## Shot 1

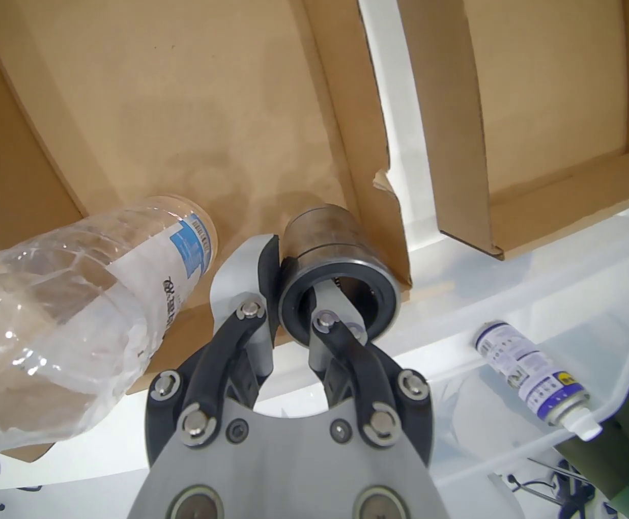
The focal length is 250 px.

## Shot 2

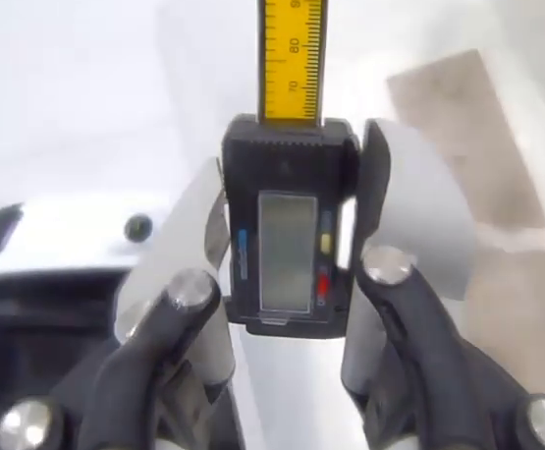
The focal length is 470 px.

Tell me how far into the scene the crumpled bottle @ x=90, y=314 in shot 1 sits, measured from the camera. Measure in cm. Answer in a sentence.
I'd estimate 6 centimeters.

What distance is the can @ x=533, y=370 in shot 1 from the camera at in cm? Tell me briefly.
Around 21 centimeters.

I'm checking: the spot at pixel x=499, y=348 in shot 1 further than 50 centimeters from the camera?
No

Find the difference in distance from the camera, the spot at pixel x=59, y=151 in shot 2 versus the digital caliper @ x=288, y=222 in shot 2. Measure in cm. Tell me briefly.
Roughly 120 centimeters farther from the camera.

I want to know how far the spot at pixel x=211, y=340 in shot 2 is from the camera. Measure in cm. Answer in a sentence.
It's about 9 centimeters away.

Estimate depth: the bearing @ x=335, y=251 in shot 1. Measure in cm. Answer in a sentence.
I'd say 11 centimeters.

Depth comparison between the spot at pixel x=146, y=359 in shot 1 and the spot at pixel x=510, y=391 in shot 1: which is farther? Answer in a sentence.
The spot at pixel x=510, y=391 in shot 1 is further away.

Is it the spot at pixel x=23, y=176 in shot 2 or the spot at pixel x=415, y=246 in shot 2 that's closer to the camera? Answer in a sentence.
The spot at pixel x=415, y=246 in shot 2 sits closer.

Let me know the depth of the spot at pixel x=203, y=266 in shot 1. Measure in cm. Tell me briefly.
Roughly 15 centimeters.

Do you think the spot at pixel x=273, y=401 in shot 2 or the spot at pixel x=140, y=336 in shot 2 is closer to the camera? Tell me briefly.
Going with the spot at pixel x=140, y=336 in shot 2.

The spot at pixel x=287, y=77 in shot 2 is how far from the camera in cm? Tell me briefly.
Roughly 10 centimeters from the viewpoint.

